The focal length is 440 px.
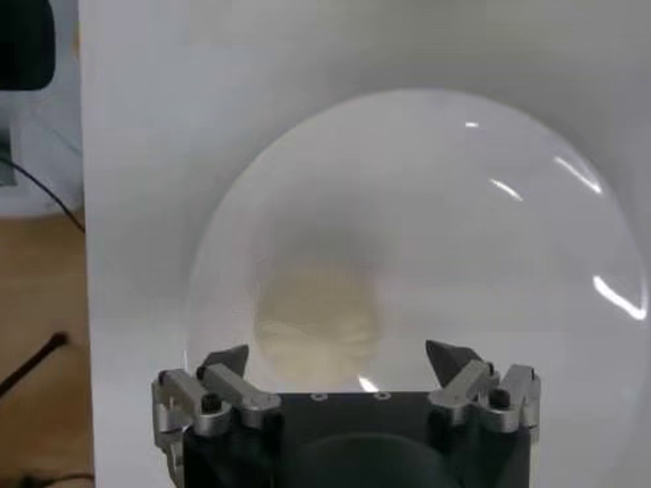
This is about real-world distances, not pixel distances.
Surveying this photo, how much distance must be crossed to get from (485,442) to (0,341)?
120.7 cm

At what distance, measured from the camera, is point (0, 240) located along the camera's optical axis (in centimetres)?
100.5

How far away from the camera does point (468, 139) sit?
11.57 inches

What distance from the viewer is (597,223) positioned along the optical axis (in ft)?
0.977

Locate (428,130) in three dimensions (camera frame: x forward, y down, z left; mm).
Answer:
(291, -75, -68)

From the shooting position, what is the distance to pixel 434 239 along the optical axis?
1.001 feet

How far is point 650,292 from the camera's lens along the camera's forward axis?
32.4 cm

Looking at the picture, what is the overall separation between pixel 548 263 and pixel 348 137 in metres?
0.166

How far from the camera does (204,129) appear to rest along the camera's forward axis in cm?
30.0

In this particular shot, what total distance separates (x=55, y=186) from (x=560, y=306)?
2.739 ft

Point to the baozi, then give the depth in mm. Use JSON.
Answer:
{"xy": [317, 317], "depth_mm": 300}

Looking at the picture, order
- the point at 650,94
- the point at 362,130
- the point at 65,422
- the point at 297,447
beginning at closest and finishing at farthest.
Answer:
1. the point at 297,447
2. the point at 362,130
3. the point at 650,94
4. the point at 65,422

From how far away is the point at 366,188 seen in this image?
0.298 meters

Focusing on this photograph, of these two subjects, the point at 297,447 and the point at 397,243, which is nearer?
the point at 297,447

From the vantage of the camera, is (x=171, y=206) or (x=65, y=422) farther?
(x=65, y=422)

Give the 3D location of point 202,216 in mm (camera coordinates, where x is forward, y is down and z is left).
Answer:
(301, -19, 85)

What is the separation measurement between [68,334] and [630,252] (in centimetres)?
110.8

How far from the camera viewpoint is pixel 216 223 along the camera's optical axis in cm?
27.7
